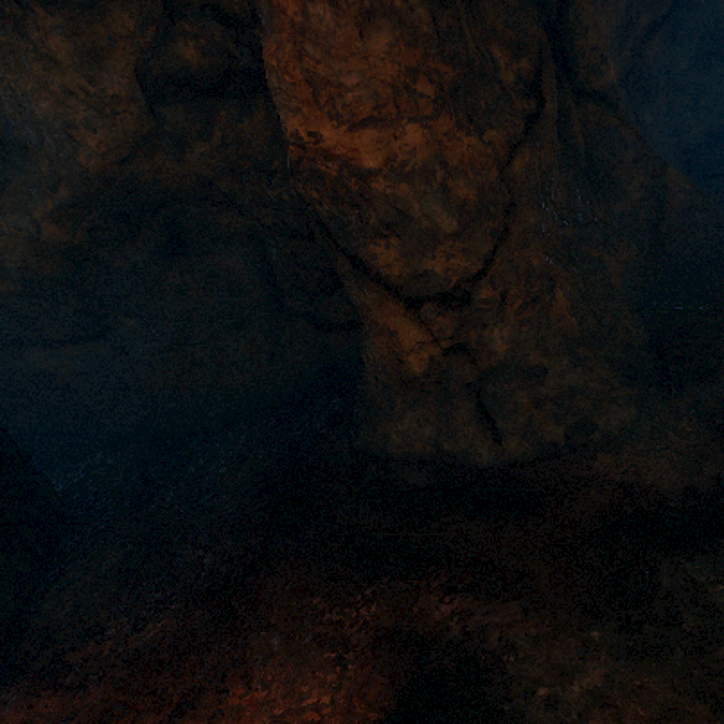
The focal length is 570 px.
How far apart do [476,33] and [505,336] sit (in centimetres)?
186

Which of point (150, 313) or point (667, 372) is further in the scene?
point (150, 313)

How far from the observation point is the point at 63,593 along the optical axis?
4346 mm

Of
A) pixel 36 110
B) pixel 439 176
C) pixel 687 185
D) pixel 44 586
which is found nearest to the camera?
pixel 439 176

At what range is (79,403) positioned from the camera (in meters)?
6.94

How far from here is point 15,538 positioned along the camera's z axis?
4574 millimetres

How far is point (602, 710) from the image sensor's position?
2.19 m

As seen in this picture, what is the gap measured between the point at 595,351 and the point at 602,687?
7.54ft

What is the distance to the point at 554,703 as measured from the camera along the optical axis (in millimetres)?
2268

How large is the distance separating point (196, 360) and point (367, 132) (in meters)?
3.60

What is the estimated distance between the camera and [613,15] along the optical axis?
273 inches

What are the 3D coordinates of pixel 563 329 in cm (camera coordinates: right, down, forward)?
(137, -20, 388)

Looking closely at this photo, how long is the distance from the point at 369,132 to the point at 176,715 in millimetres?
3494

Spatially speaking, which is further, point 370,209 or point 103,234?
point 103,234

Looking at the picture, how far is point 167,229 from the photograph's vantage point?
21.1 ft

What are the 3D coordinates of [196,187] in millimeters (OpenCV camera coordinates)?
(-1556, -1610, 5881)

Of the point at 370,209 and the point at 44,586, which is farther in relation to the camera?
the point at 44,586

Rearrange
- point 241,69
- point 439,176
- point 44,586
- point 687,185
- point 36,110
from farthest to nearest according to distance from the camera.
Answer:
1. point 687,185
2. point 36,110
3. point 241,69
4. point 44,586
5. point 439,176

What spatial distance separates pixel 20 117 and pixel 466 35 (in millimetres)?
4157

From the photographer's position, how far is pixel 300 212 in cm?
520

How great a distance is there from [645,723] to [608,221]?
15.6ft

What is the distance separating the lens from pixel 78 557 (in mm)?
4727

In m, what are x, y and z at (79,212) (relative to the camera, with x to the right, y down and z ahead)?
(-2.65, -1.36, 5.86)
